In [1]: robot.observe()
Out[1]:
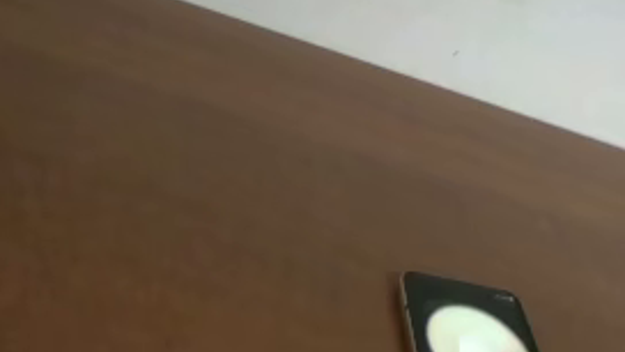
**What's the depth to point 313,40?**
approximately 62.2 cm

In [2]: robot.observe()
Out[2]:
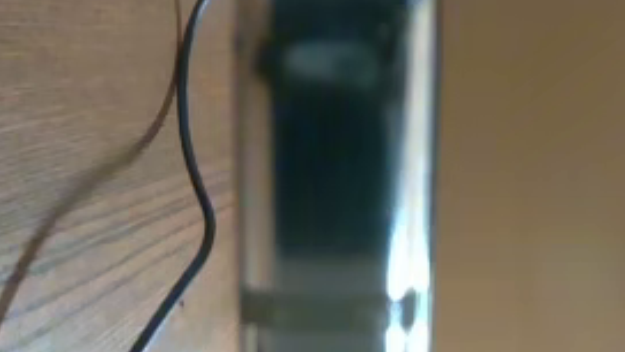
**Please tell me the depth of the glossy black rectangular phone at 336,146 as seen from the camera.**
approximately 5.6 cm

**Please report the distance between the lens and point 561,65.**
approximately 90.0 cm

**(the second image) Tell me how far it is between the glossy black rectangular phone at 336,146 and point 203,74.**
approximately 34.1 cm

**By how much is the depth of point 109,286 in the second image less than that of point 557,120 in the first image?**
34.7 cm

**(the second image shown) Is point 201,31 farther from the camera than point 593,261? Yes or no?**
no

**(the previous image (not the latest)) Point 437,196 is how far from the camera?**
approximately 48.7 cm

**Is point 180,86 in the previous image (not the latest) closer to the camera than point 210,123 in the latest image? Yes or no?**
no

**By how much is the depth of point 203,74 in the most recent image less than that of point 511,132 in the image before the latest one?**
21.9 cm

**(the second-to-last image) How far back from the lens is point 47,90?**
approximately 44.2 cm

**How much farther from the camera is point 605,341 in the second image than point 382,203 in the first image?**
49.3 cm

